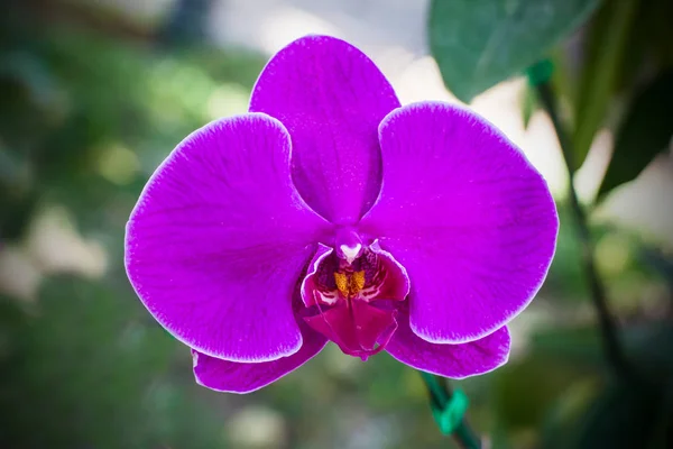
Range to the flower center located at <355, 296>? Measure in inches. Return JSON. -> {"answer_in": 8.6}
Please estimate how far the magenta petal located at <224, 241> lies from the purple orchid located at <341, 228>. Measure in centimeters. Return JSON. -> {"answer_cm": 2.8}
